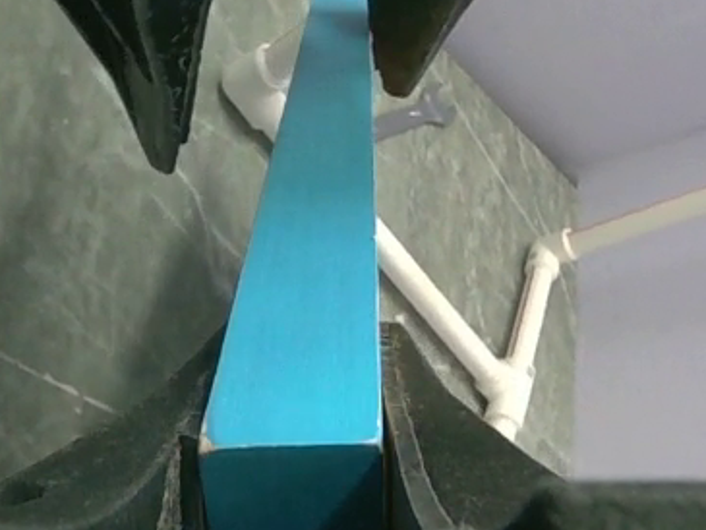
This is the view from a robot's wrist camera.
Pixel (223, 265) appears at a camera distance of 57 centimetres.
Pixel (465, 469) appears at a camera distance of 8 centimetres.
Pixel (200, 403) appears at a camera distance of 10 centimetres.
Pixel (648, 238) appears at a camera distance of 93 centimetres.
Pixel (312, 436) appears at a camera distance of 9 centimetres.
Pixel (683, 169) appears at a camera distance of 93 centimetres.
